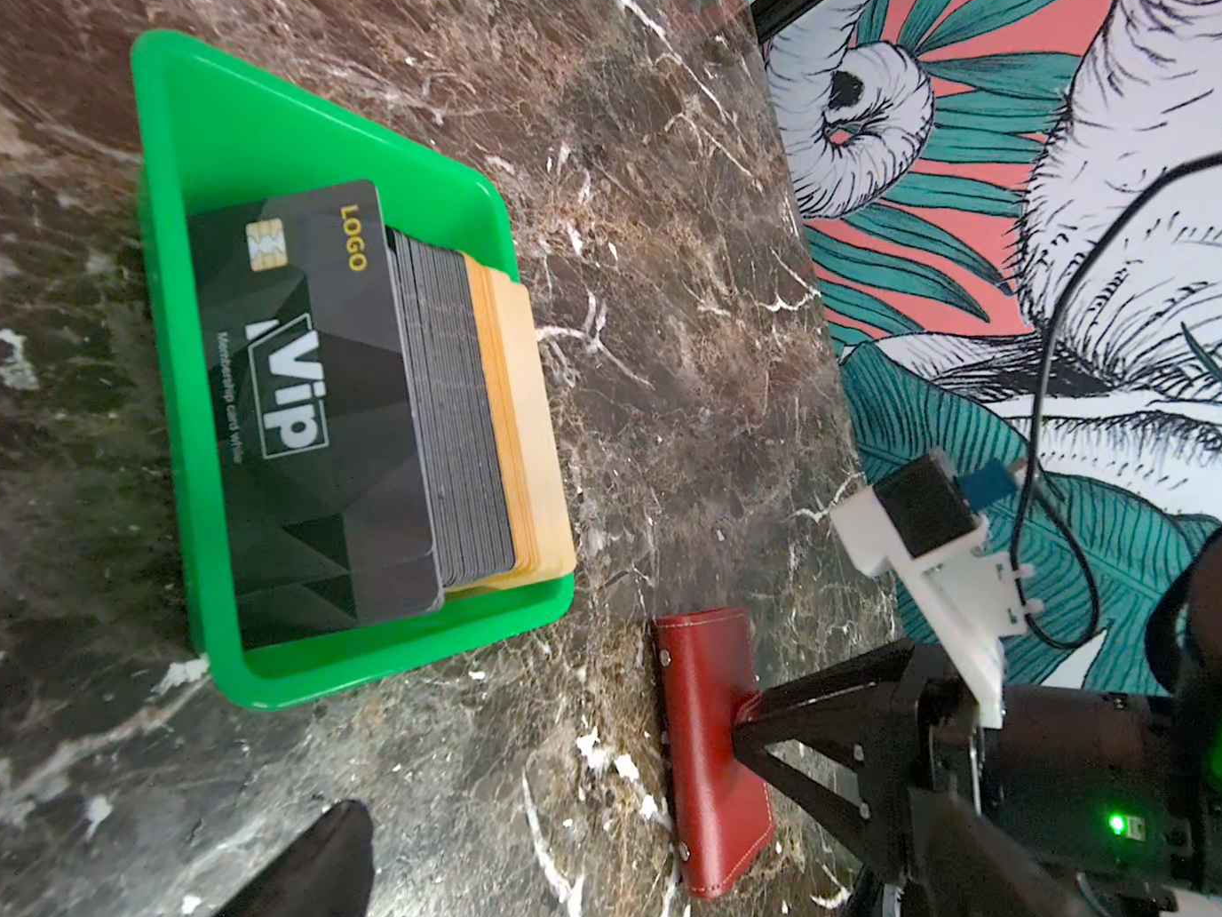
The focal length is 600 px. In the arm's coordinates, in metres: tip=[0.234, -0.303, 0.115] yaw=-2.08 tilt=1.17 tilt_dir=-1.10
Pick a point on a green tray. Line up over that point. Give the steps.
Green tray: pixel (377, 655)
Spot straight below the gripper: (311, 809)
Gap right in the picture ≈ -0.011 m (as if seen from straight overhead; perspective puts the point's pixel right of the landing spot)
Gap up in the picture ≈ 0.030 m
Picture right, in the arm's axes = (cos(yaw), sin(yaw)) = (cos(-2.08), sin(-2.08)) = (-0.487, -0.873)
Picture up, in the arm's axes = (-sin(yaw), cos(yaw)) = (0.873, -0.487)
Move = gap right × picture right + gap up × picture up = -0.011 × (-0.487, -0.873) + 0.030 × (0.873, -0.487) = (0.032, -0.005) m
Goal = tip + move = (0.234, -0.303) + (0.032, -0.005) = (0.266, -0.308) m
Length of the move = √(0.032² + (-0.005)²) = 0.032 m
Lined up already (within 0.02 m)? 0.032 ≥ 0.02, so no
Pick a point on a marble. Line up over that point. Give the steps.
Marble: pixel (617, 862)
Spot straight below the gripper: (311, 809)
Gap right in the picture ≈ 0.120 m
Gap up in the picture ≈ -0.024 m
Picture right, in the arm's axes = (cos(yaw), sin(yaw)) = (cos(-2.08), sin(-2.08)) = (-0.487, -0.873)
Picture up, in the arm's axes = (-sin(yaw), cos(yaw)) = (0.873, -0.487)
Move = gap right × picture right + gap up × picture up = 0.120 × (-0.487, -0.873) + (-0.024) × (0.873, -0.487) = (-0.079, -0.093) m
Goal = tip + move = (0.234, -0.303) + (-0.079, -0.093) = (0.155, -0.396) m
Length of the move = √((-0.079)² + (-0.093)²) = 0.122 m
Lined up already (within 0.02 m)? 0.122 ≥ 0.02, so no
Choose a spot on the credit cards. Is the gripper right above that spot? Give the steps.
Credit cards: pixel (322, 415)
Spot straight below the gripper: (311, 809)
Gap right in the picture ≈ -0.032 m
Gap up in the picture ≈ 0.080 m
Picture right, in the arm's axes = (cos(yaw), sin(yaw)) = (cos(-2.08), sin(-2.08)) = (-0.487, -0.873)
Picture up, in the arm's axes = (-sin(yaw), cos(yaw)) = (0.873, -0.487)
Move = gap right × picture right + gap up × picture up = -0.032 × (-0.487, -0.873) + 0.080 × (0.873, -0.487) = (0.085, -0.011) m
Goal = tip + move = (0.234, -0.303) + (0.085, -0.011) = (0.319, -0.314) m
Length of the move = √(0.085² + (-0.011)²) = 0.086 m
Lined up (within 0.02 m)? 0.086 ≥ 0.02, so no
